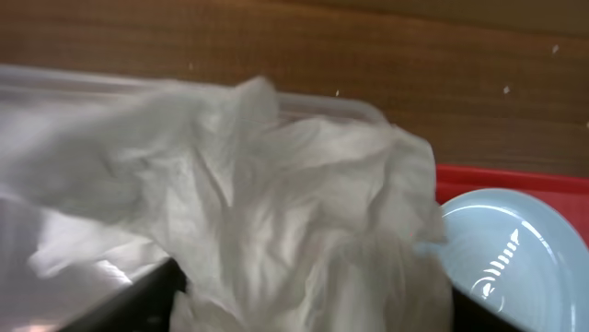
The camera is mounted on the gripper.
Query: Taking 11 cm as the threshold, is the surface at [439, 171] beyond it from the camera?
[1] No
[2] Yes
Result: 2
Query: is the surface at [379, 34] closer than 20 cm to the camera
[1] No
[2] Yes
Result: 1
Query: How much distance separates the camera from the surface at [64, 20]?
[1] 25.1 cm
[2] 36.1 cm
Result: 1
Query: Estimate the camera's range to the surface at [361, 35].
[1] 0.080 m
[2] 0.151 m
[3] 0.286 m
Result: 3
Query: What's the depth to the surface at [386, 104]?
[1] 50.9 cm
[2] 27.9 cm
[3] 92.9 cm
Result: 2
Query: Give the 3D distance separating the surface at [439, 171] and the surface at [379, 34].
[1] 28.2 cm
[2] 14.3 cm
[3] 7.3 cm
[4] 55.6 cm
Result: 2
